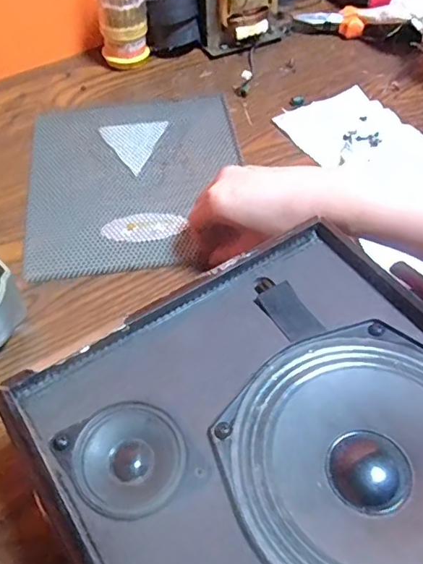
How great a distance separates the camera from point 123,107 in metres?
0.529

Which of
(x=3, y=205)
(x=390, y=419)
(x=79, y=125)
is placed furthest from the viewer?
(x=79, y=125)

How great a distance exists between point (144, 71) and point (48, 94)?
0.349 feet

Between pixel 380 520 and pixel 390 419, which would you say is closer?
pixel 380 520

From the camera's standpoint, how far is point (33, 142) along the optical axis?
0.493 metres

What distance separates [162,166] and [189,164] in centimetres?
2.5

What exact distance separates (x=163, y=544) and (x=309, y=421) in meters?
0.088

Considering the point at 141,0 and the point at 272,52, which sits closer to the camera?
the point at 141,0

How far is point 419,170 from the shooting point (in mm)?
466

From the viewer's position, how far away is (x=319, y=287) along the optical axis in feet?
0.959

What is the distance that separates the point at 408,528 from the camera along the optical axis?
0.743ft

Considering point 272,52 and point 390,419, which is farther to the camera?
point 272,52

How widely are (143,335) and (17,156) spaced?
0.294 m

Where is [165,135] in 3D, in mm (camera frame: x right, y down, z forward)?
(-44, -140, 498)

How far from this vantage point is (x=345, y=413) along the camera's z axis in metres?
0.257

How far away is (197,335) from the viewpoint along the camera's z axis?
27.1 centimetres

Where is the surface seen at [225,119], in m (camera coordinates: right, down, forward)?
(0.013, -0.159, 0.512)

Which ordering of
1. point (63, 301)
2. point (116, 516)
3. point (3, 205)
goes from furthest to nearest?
1. point (3, 205)
2. point (63, 301)
3. point (116, 516)

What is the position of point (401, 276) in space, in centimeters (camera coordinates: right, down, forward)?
(13.7, -0.4, 38.0)

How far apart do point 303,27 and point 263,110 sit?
154mm

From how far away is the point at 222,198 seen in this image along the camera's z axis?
1.138 ft

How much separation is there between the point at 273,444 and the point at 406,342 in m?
0.088

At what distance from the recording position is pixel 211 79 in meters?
0.568
